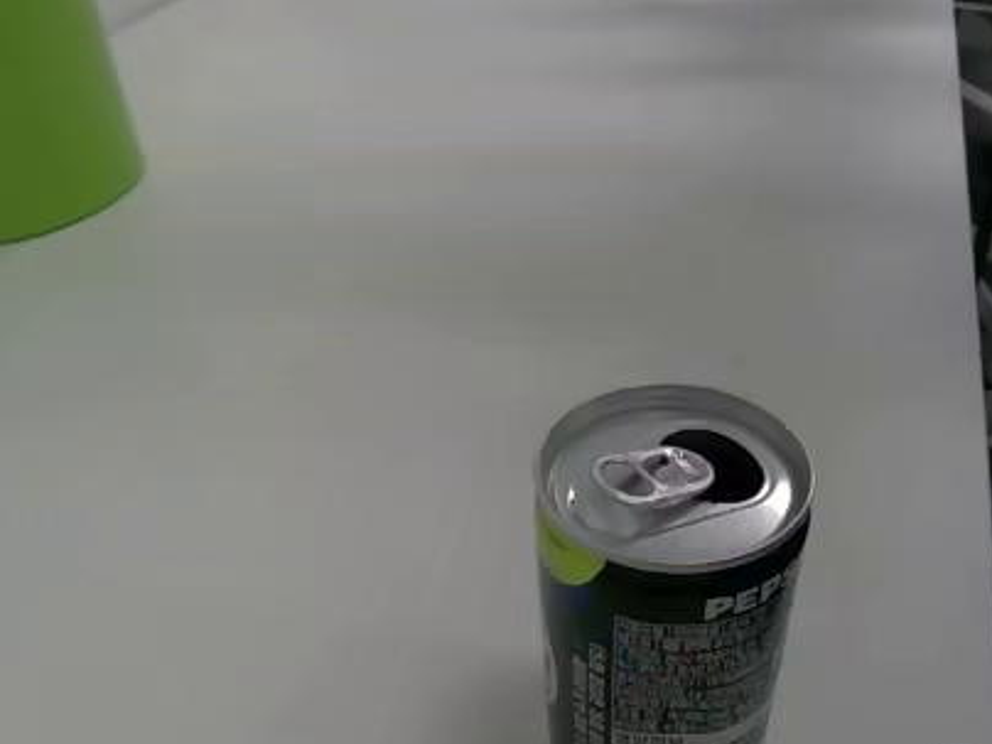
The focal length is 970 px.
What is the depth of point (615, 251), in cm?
45.6
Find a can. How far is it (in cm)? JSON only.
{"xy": [669, 561], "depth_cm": 16.5}
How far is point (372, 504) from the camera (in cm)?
33.0
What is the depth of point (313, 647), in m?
0.284
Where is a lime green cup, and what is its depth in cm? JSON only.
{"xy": [67, 133], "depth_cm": 46.4}
